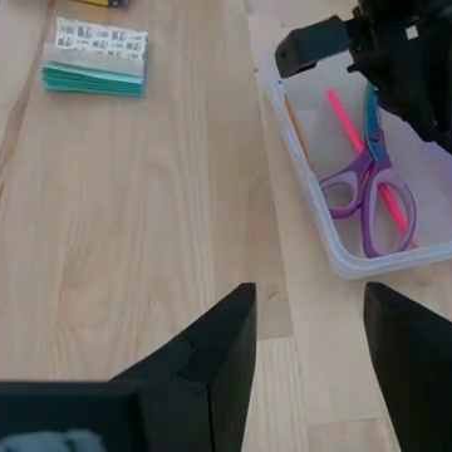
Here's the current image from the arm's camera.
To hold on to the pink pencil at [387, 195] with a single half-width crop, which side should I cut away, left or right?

Left

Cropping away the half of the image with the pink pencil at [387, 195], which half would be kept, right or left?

Left

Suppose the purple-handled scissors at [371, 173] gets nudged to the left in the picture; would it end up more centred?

Yes

